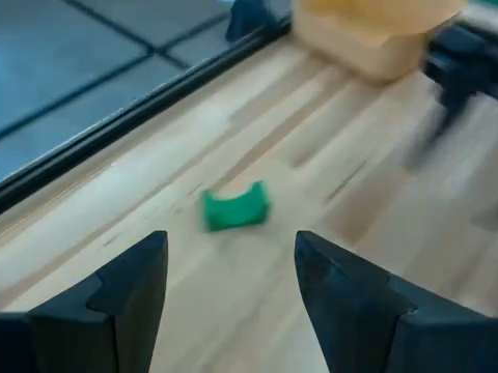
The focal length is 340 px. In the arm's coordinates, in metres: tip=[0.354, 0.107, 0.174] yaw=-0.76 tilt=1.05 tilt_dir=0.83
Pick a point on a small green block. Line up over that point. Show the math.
Small green block: pixel (240, 211)
Going straight down, the gripper lands at: (229, 372)
Gap right in the image ~ 0.017 m
Gap up in the image ~ 0.136 m
Image right, in the arm's axes = (cos(yaw), sin(yaw)) = (cos(-0.76), sin(-0.76)) = (0.725, -0.689)
Image up, in the arm's axes = (-sin(yaw), cos(yaw)) = (0.689, 0.725)
Move = gap right * image right + gap up * image up = 0.017 * (0.725, -0.689) + 0.136 * (0.689, 0.725) = (0.106, 0.087) m
Target = tip + move = (0.354, 0.107) + (0.106, 0.087) = (0.460, 0.194) m
Length of the move = sqrt(0.106**2 + 0.087**2) = 0.137 m
Lined up to begin with (within 0.02 m)? 0.137 >= 0.02, so no
